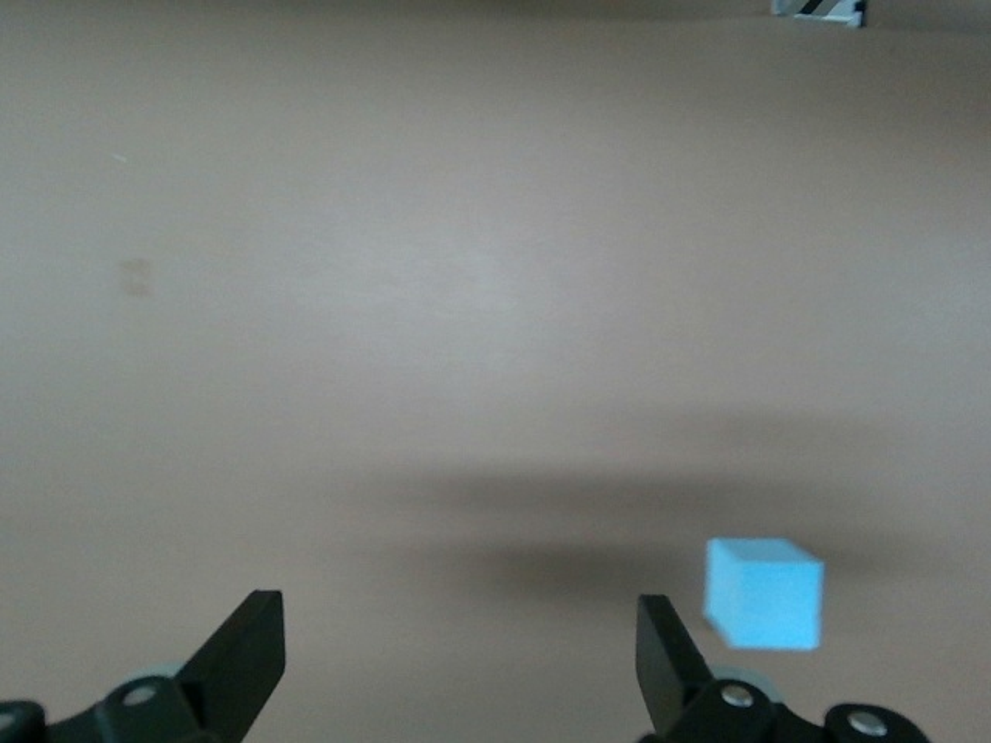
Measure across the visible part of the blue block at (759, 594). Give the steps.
Real size ≈ 8.6 cm
Endpoints: (705, 594), (821, 594)
Size in pixels = 821 - 705 = 116 px
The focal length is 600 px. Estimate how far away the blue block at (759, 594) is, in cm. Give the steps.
Depth = focal length · real size / size in pixels = 600 · 8.6 / 116 = 44.5 cm
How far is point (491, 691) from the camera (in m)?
0.477
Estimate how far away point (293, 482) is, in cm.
47.0
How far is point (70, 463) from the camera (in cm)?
46.9
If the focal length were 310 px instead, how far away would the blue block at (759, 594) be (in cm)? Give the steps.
Depth = focal length · real size / size in pixels = 310 · 8.6 / 116 = 23.0 cm
